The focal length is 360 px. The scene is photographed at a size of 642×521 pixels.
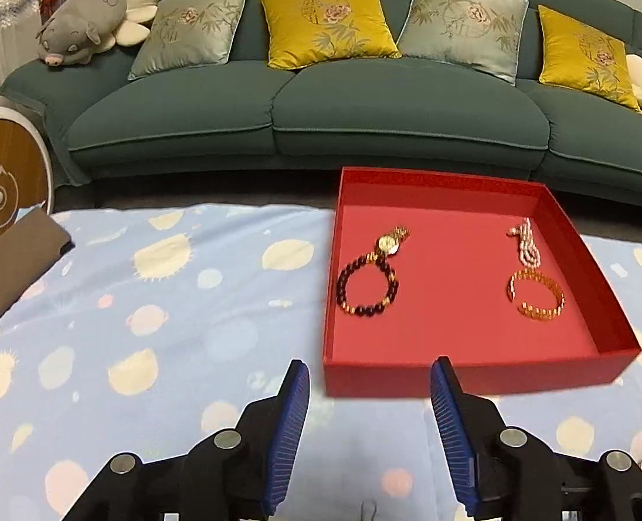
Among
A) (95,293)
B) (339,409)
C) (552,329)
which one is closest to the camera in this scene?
(339,409)

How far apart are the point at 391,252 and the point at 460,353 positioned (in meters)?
0.12

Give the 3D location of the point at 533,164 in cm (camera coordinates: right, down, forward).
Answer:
(54.9, -26.2, 81.4)

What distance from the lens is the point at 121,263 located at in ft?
1.15

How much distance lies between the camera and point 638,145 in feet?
2.32

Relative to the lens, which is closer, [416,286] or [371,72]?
[416,286]

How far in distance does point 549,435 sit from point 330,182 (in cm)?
107.5

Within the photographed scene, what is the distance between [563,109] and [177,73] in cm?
118.1

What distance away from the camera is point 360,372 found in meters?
0.21

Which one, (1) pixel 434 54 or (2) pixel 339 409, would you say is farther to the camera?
(1) pixel 434 54

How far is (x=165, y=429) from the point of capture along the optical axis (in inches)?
8.78

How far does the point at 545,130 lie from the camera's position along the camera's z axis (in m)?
0.76

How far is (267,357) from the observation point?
0.27m

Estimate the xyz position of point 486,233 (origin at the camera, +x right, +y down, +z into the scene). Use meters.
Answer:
(0.179, -0.031, 0.368)

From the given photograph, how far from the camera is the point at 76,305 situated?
0.31 meters

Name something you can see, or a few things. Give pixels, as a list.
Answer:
- red tray (463, 376)
- brown card (9, 268)

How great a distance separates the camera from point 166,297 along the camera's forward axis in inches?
12.54

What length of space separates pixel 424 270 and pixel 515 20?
1.18 meters
